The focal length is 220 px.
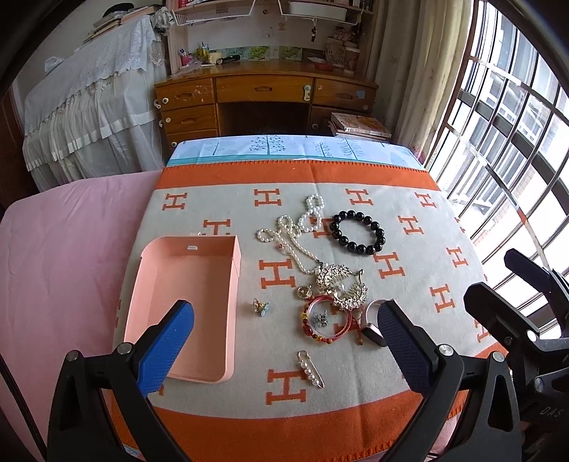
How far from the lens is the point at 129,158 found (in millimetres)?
1027

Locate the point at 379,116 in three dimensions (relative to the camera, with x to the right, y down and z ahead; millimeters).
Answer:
(510, -659, 940)

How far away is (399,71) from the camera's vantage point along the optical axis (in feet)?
2.214

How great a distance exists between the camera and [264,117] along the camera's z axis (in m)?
1.208

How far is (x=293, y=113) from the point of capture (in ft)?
3.613

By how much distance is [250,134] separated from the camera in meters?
1.326

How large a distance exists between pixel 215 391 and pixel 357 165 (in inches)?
19.57

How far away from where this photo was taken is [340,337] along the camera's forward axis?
0.810ft

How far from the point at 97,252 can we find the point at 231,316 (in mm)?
487

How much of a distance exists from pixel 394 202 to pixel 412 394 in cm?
34.7

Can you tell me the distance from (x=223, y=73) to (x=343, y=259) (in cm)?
105.4

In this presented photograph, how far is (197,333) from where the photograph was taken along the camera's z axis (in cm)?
23.8

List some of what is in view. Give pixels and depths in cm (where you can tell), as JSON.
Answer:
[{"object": "pearl necklace", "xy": [295, 235]}, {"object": "small gold ring", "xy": [304, 292]}, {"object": "small flower earring", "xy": [320, 317], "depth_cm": 25.8}, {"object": "H-patterned blanket", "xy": [355, 423]}, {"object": "black bead bracelet", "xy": [357, 233]}, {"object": "pearl safety-pin brooch", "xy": [311, 370], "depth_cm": 22.2}]

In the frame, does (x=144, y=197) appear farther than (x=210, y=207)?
Yes

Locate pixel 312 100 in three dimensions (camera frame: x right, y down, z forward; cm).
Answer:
(14.8, -71.7, 94.4)

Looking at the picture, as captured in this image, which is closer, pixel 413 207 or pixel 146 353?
pixel 146 353

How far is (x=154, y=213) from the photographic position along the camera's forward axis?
34.9 centimetres

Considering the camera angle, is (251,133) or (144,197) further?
(251,133)
